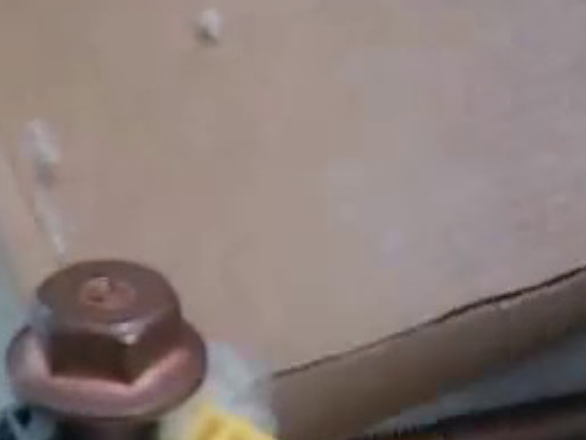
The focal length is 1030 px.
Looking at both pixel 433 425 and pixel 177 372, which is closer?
pixel 177 372

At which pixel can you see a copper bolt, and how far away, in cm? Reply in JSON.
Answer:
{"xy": [104, 372], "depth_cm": 11.7}

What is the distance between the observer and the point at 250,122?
235mm

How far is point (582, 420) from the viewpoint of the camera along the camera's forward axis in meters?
0.186

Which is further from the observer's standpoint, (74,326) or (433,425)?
(433,425)

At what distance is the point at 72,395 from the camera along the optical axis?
117mm

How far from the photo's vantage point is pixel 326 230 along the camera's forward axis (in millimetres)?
223

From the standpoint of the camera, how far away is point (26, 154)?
23.2 centimetres

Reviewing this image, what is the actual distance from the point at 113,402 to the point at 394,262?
0.111 m

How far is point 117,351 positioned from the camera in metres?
0.116

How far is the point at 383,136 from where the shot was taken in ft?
0.767

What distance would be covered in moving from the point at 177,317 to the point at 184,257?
0.097 m

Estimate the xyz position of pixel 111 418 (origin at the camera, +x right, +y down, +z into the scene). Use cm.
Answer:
(-2.0, 2.2, 11.5)

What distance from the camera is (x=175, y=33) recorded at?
247mm

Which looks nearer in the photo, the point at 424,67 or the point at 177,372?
the point at 177,372

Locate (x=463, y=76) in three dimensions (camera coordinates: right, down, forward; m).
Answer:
(0.038, -0.032, 0.241)

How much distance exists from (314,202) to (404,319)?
3.2cm
